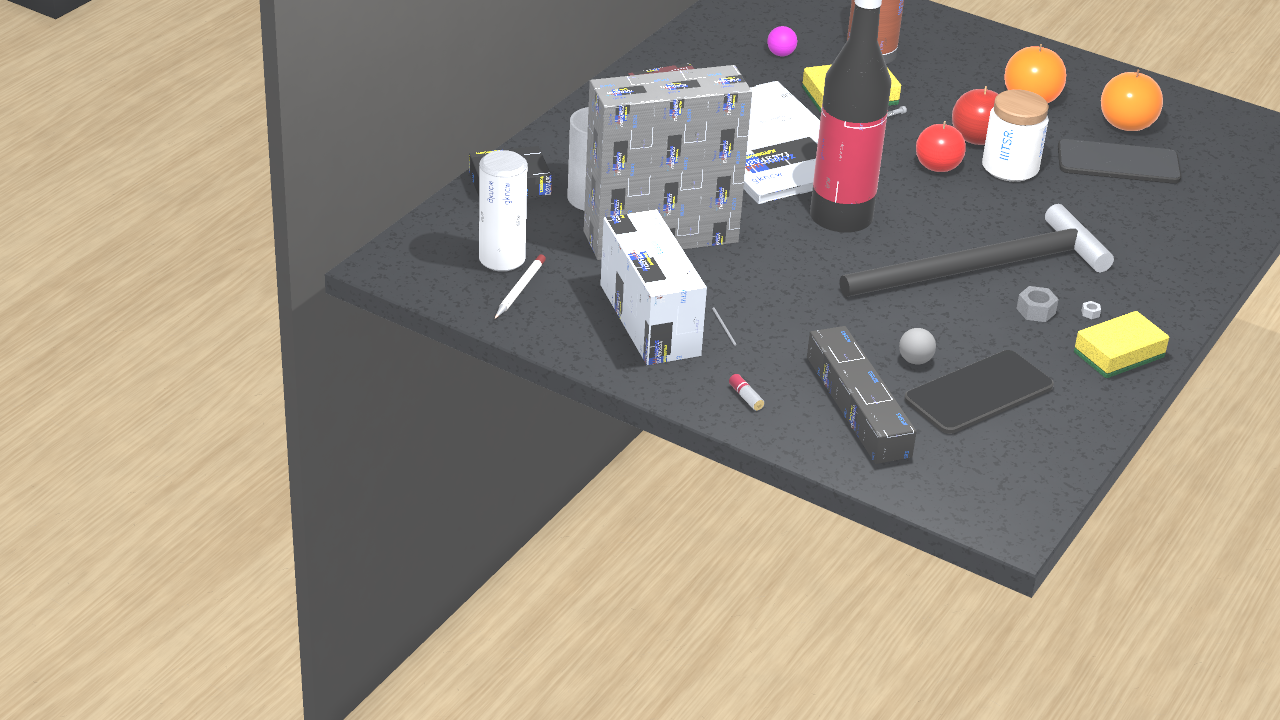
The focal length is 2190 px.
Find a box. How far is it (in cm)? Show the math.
Pixel: (861, 395)
Endpoints: (840, 407), (881, 381)
Size in the image = √((881 - 840)² + (407 - 381)²) = 49 px
Real size ≈ 5.1 cm
Distance = focal length · real size / size in the image = 2190 · 5.1 / 49 = 227.9 cm
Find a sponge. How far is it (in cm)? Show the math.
Pixel: (1121, 344)
Endpoints: (1082, 358), (1161, 330)
Size in the image = √((1161 - 1082)² + (358 - 330)²) = 84 px
Real size ≈ 9.4 cm
Distance = focal length · real size / size in the image = 2190 · 9.4 / 84 = 245.1 cm
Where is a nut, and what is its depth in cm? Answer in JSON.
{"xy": [1091, 310], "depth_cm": 247.5}
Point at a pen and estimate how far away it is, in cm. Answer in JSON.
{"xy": [521, 284], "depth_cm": 246.3}
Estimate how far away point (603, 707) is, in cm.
304.5
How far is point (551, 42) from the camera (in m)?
2.825
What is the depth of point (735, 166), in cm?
250.0
